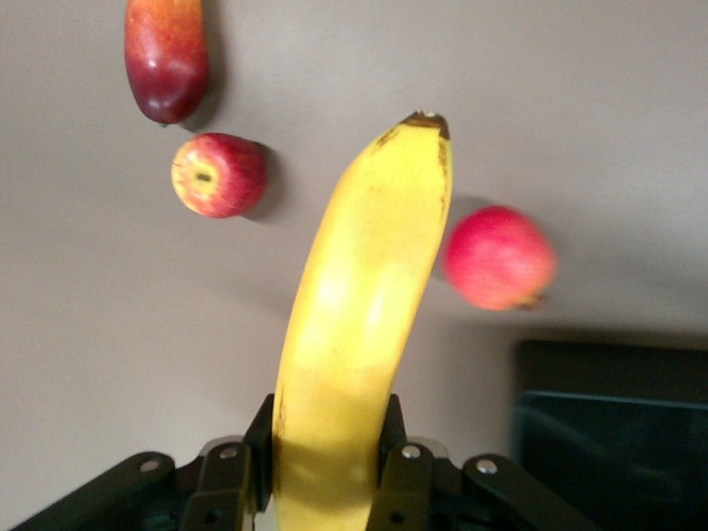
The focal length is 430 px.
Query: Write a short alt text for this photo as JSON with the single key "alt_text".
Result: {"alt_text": "A banana held between gripper jaws, with red fruits on a light surface behind it"}
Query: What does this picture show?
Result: A gripper holds a yellow banana over a plain pale surface with a few reddish fruits and a dark object on it.
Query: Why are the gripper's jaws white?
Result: The gripper's jaws are black, not white.
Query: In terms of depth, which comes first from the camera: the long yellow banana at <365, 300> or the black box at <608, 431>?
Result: The long yellow banana
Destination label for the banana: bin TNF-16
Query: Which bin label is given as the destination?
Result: TNF-16
